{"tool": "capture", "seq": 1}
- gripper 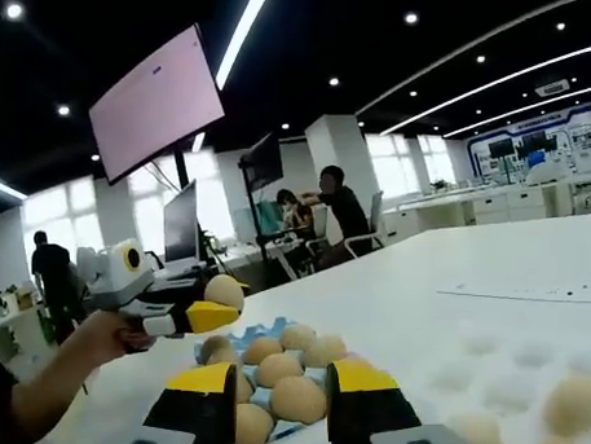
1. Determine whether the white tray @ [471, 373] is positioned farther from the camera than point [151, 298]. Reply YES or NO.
NO
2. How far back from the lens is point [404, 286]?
Estimated at 0.491 m.
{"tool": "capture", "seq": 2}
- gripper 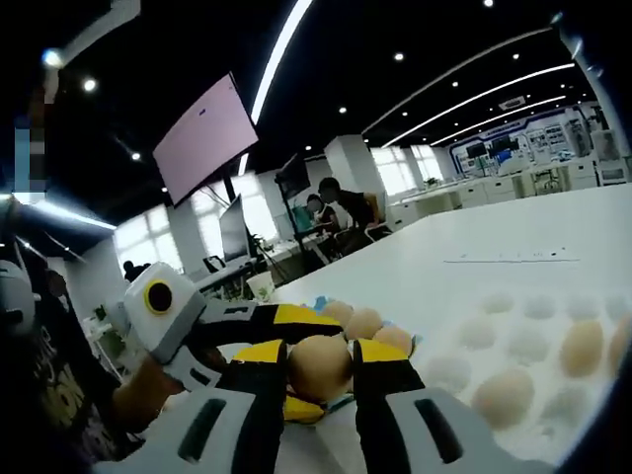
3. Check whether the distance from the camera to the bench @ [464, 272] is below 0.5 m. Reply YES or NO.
YES
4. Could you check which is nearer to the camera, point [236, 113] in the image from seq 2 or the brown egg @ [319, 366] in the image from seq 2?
The brown egg @ [319, 366] in the image from seq 2, it seems.
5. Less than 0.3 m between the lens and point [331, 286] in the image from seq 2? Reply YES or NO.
NO
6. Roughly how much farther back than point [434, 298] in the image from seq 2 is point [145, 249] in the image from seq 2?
3.348 m.
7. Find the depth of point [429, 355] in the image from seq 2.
It's roughly 0.137 m from the lens.
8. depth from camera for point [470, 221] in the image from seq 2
Maybe 0.574 m.
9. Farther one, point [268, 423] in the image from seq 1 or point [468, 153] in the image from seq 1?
That would be point [468, 153] in the image from seq 1.
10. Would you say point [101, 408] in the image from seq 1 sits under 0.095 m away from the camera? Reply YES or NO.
NO
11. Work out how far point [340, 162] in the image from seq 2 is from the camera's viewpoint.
That's 4.285 m.
